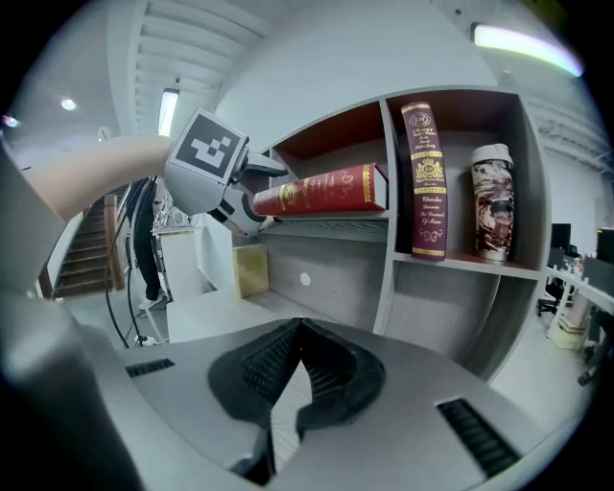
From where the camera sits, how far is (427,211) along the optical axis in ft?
0.48

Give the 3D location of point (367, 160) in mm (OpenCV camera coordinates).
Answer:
(161, -221, 326)

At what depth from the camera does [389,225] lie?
0.20m

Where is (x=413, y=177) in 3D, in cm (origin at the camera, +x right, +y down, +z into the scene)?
(14.2, -9.0, 15.4)

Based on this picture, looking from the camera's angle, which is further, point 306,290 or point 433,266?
point 306,290

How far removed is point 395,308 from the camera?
325mm

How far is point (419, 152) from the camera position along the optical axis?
139 mm

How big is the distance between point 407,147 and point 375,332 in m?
0.40

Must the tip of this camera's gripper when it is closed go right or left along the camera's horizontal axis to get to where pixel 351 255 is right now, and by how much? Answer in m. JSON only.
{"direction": "right", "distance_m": 0.136}

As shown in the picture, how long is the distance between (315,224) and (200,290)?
4.187 feet

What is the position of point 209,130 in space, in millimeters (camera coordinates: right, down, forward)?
(-78, -94, 86)

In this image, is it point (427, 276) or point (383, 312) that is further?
point (427, 276)

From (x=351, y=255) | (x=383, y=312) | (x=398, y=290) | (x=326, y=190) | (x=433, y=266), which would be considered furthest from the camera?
(x=351, y=255)

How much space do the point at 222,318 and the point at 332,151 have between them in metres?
0.66

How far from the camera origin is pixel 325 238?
1.474ft

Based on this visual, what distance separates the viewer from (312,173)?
444 millimetres

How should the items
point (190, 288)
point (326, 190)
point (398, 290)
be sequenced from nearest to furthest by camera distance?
point (326, 190), point (398, 290), point (190, 288)

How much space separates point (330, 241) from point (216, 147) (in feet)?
1.25

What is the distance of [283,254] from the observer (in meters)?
0.60

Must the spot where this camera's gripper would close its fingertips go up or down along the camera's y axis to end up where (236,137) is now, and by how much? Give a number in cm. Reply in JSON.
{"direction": "up", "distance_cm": 14.9}

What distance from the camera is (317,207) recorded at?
21.7 cm

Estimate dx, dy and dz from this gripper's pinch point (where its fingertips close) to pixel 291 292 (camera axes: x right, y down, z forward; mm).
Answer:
(-54, 145, 485)

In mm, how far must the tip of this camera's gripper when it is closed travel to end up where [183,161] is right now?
147

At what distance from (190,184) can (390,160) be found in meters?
0.26

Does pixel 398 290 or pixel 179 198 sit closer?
pixel 179 198

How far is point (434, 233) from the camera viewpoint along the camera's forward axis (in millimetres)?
143

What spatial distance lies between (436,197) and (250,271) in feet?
2.11
